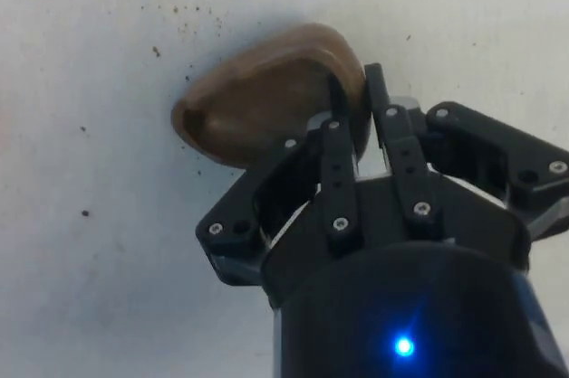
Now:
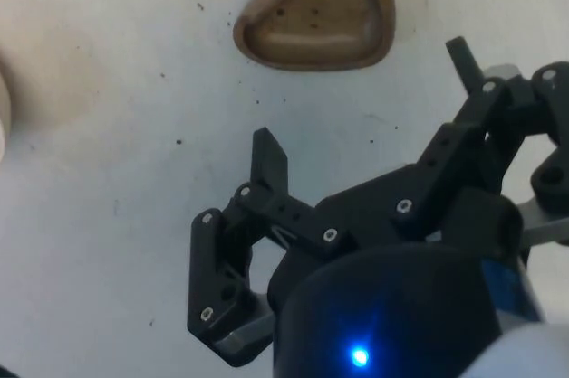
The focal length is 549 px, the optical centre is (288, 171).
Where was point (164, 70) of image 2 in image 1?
[87, 122]
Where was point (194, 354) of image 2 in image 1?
out of view
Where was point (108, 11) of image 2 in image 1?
[26, 38]
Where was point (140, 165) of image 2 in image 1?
[22, 238]
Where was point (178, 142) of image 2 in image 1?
[85, 213]
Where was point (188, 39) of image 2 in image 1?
[130, 89]
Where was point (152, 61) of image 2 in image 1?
[73, 110]
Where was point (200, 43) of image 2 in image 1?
[145, 96]
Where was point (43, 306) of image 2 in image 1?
out of view
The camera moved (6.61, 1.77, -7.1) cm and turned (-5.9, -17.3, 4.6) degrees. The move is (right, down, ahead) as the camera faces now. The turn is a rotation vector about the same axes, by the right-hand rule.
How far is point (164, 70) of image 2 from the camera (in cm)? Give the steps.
Match in image 1: (87, 122)
Lens distortion: small
Without the rotation = (87, 122) rotated by (5.9, 17.3, -4.6) degrees = (254, 78)
Disparity in x = 254 − 164 = 90 px
Pixels from centre = 254 − 288 = -34 px
Depth = (focal length × move right − pixels from centre × move ahead) ÷ disparity = (549 × 6.61 − (-34) × (-7.1)) ÷ 90 = (3628.89 − 241.4) ÷ 90 = 3387.49 ÷ 90 = 37.6 cm
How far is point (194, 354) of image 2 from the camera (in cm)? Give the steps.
Match in image 1: out of view, so can't triangulate
Estimated depth ≈ 64.2 cm
